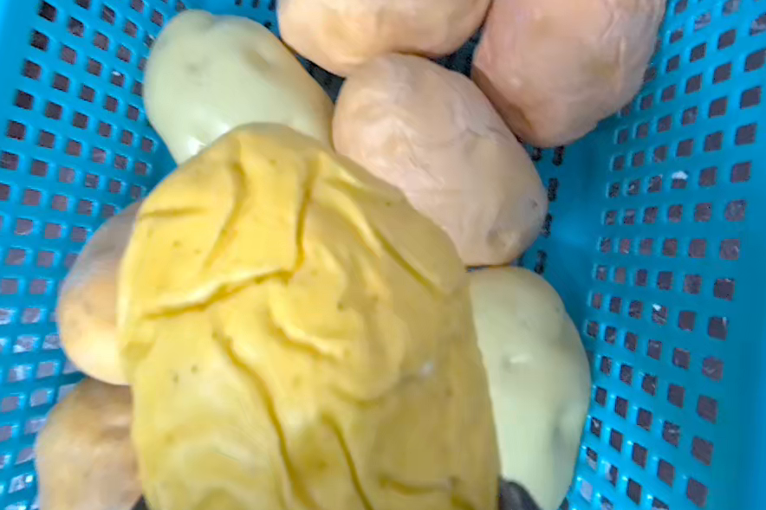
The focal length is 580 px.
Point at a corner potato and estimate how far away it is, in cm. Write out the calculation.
Location: (422, 130)
Edge pixels: (353, 71), (537, 232)
Size in the image = √((537 - 353)² + (232 - 71)²) = 244 px
Physical size ≈ 9.0 cm
Distance = focal length · physical size / size in the image = 580 · 9.0 / 244 = 21.4 cm
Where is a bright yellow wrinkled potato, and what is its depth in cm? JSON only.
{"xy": [312, 433], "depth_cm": 7.4}
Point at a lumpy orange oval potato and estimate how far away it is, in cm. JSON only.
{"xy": [572, 25], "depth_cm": 20.8}
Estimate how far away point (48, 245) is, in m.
0.229
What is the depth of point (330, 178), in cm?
8.9
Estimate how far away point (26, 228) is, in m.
0.230
